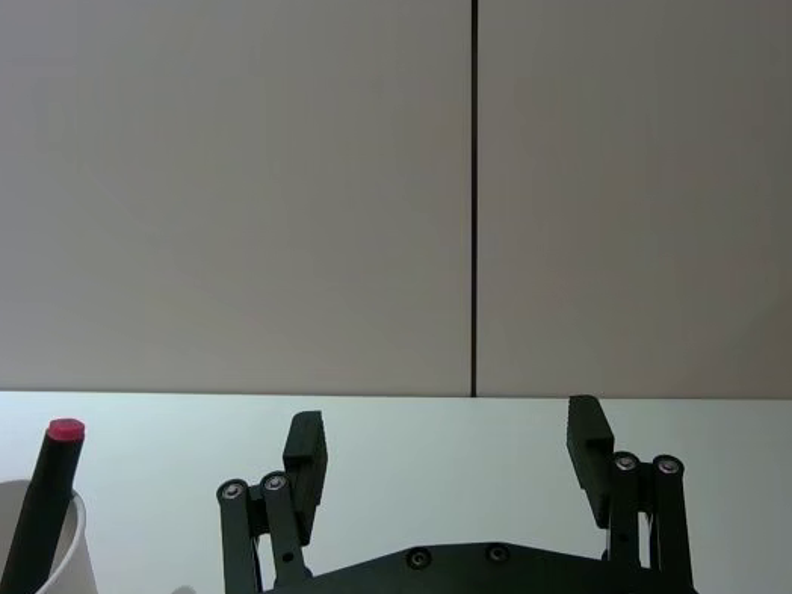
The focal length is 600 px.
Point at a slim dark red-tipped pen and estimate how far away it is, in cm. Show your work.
Pixel: (27, 570)
Opposite edges: (22, 510), (62, 522)
Span in the image = sqrt((62 - 22)**2 + (522 - 510)**2) = 42 px
Actual span ~ 1.7 cm
Distance from the camera = focal length * actual span / span in the image = 600 * 1.7 / 42 = 24.3 cm
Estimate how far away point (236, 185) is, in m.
0.422
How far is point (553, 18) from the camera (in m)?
0.363
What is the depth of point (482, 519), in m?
0.390
